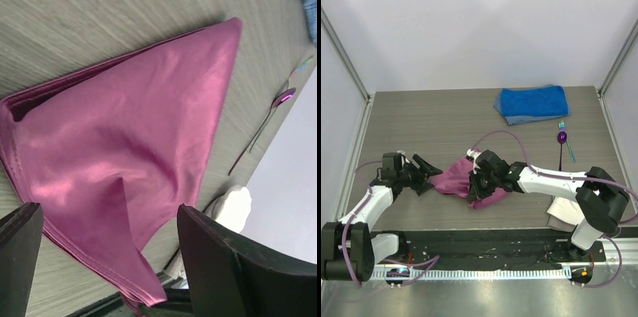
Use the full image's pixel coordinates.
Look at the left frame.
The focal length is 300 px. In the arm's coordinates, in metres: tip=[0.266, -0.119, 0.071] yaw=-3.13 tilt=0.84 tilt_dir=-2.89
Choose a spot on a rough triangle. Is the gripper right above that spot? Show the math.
Rough triangle: pixel (122, 139)
Going straight down, the gripper lands at: (46, 165)
Error right in the picture ≈ 0.069 m
Error up in the picture ≈ -0.016 m, after correcting for the viewing angle (in raw pixels, the point is above the landing spot)
Picture right, in the arm's axes = (cos(yaw), sin(yaw)) = (cos(-3.13), sin(-3.13)) = (-1.000, -0.012)
Picture up, in the arm's axes = (-sin(yaw), cos(yaw)) = (0.012, -1.000)
Move = error right * picture right + error up * picture up = 0.069 * (-1.000, -0.012) + (-0.016) * (0.012, -1.000) = (-0.069, 0.015) m
Target = tip + move = (0.266, -0.119) + (-0.069, 0.015) = (0.197, -0.104) m
Distance to move = sqrt((-0.069)^2 + 0.015^2) = 0.071 m
Lined up (within 0.02 m)? 0.071 >= 0.02, so no
